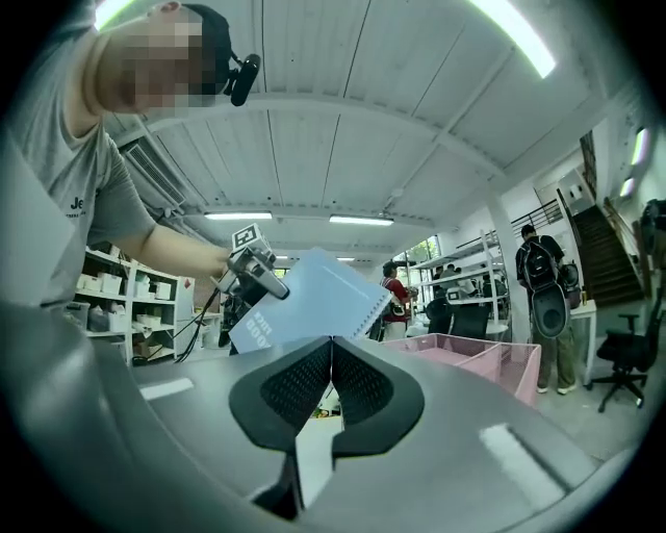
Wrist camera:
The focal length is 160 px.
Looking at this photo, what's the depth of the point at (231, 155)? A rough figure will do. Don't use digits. Five feet.
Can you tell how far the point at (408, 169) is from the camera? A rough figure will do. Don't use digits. Six feet.
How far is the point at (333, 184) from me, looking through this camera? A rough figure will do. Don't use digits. Eight feet.
